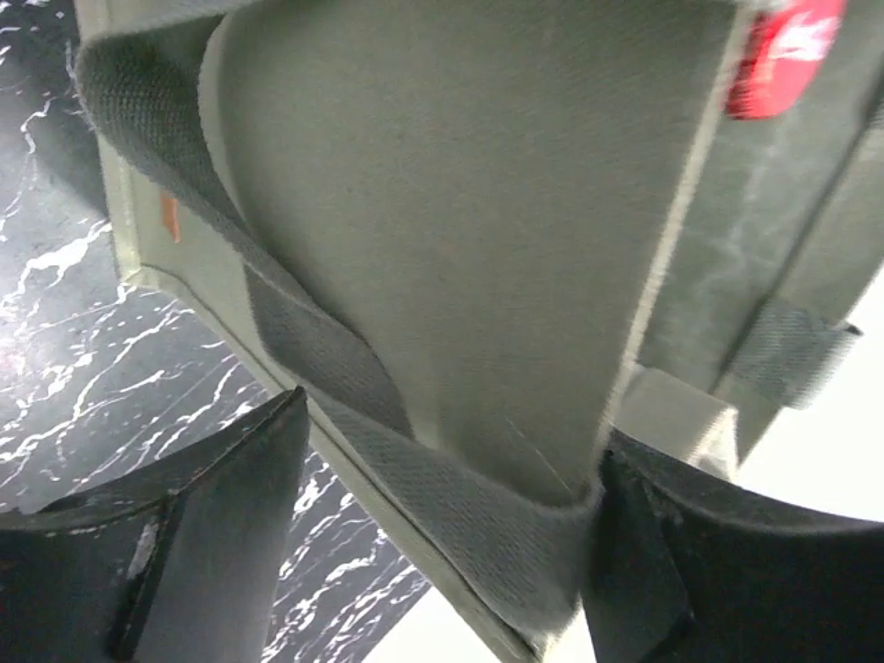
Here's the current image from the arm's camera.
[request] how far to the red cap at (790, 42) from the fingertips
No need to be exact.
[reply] ~11 centimetres.
